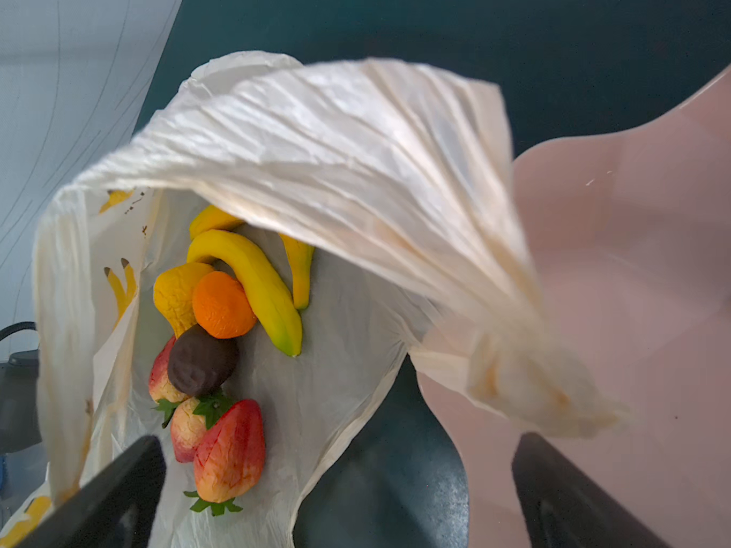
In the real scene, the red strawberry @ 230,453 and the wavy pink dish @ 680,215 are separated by 29.7cm, point to point.
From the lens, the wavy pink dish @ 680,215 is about 16.2cm away.
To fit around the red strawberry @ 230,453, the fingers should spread 5.2cm.
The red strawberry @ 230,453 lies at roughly 26.9cm from the camera.
